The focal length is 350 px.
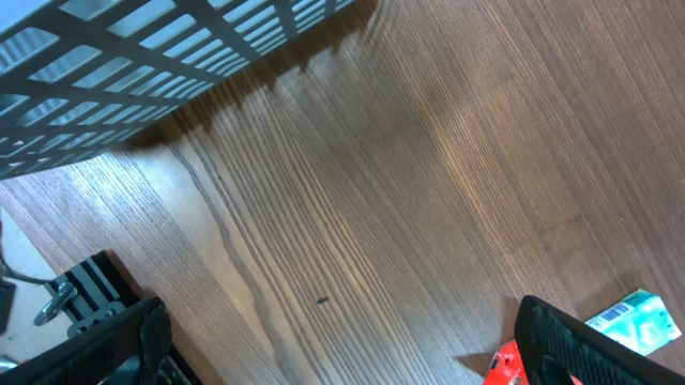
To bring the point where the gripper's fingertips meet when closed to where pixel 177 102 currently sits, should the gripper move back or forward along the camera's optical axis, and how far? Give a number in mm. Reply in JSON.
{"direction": "forward", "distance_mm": 183}

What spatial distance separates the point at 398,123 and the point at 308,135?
0.300ft

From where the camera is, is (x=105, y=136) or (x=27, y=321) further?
(x=27, y=321)

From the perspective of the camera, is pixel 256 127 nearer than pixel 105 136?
No

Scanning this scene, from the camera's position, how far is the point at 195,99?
342 millimetres

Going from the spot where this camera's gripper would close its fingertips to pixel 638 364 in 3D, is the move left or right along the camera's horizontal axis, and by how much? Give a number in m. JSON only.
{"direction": "right", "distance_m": 0.053}

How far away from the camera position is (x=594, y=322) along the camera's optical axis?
0.373 m

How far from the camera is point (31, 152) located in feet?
0.670

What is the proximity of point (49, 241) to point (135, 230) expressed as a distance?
0.090 meters

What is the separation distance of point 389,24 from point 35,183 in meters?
0.390

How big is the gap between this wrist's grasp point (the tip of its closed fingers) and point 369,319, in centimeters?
30.3

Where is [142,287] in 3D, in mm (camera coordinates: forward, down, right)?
(368, 100, -215)

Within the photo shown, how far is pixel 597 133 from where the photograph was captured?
0.358m

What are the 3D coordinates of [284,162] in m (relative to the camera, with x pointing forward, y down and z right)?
(0.354, -0.032, -0.061)

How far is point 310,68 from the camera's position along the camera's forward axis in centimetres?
34.2

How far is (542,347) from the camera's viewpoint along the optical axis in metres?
0.083

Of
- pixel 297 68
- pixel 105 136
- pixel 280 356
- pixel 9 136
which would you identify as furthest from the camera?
pixel 280 356

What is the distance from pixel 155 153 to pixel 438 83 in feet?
0.961

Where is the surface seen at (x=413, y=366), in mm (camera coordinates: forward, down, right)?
(387, 194, 78)

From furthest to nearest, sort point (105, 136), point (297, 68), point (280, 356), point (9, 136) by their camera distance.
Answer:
point (280, 356) → point (297, 68) → point (105, 136) → point (9, 136)

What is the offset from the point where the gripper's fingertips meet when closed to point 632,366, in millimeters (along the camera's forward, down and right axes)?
(-35, -4, 51)

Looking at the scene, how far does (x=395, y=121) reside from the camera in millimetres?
351

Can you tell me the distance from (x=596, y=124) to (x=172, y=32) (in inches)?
15.53

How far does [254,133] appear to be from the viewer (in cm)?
34.9

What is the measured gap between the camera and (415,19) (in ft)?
1.112

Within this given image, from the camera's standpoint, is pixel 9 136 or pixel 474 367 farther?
pixel 474 367

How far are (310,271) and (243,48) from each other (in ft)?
0.746
